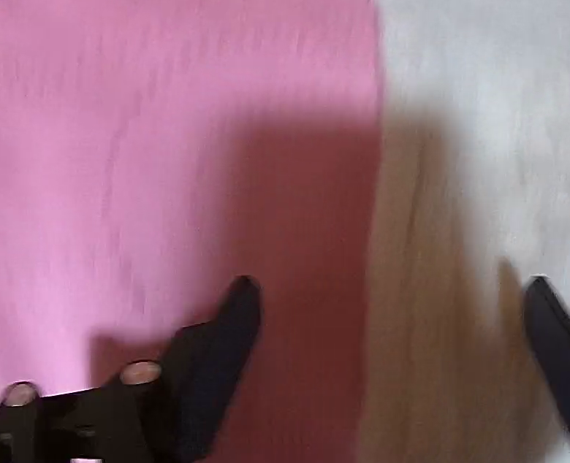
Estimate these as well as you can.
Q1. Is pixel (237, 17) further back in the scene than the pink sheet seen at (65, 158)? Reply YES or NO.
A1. YES.

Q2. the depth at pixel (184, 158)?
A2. About 148 millimetres.

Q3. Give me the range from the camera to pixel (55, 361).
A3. About 110 millimetres.

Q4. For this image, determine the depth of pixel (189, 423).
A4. About 77 millimetres.

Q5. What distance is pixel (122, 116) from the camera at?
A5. About 151 millimetres.

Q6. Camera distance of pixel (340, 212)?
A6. About 146 millimetres.

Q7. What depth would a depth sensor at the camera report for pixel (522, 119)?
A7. About 165 millimetres.

